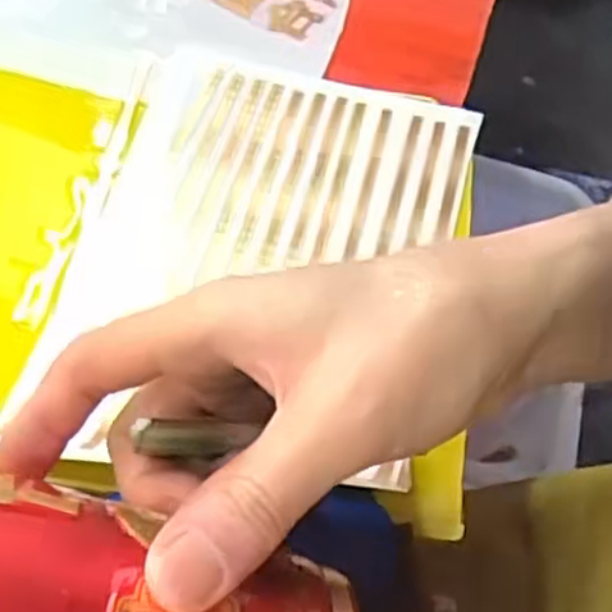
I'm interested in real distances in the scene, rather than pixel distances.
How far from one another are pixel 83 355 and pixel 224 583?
0.257 ft

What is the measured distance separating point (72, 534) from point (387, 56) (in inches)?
14.41

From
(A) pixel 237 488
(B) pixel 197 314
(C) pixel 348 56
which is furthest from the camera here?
(C) pixel 348 56

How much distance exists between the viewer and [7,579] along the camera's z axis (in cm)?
19.8

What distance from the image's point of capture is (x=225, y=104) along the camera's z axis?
449 millimetres

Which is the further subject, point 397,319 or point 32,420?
point 32,420

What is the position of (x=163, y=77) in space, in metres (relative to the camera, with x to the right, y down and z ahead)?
(-0.076, -0.121, 0.459)

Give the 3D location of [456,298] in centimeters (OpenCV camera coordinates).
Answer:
(3.6, -0.2, 21.3)

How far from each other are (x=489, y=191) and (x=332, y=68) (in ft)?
2.131

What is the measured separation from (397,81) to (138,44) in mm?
145

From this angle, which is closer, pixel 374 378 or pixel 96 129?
pixel 374 378

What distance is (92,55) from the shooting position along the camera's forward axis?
0.478 m

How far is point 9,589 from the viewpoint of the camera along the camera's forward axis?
7.80 inches

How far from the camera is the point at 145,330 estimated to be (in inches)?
9.21

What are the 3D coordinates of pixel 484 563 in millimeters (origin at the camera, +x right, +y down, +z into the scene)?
(82, 119, 412)

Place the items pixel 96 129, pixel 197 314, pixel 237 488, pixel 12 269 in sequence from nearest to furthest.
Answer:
1. pixel 237 488
2. pixel 197 314
3. pixel 12 269
4. pixel 96 129

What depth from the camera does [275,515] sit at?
20.1 centimetres

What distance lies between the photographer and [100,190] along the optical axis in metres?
0.417

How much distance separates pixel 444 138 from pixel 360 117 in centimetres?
4.5

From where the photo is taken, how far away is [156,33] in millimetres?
483

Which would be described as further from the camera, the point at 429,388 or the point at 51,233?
the point at 51,233

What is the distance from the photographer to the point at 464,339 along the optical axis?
20.9 centimetres

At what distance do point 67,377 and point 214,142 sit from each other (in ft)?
0.737
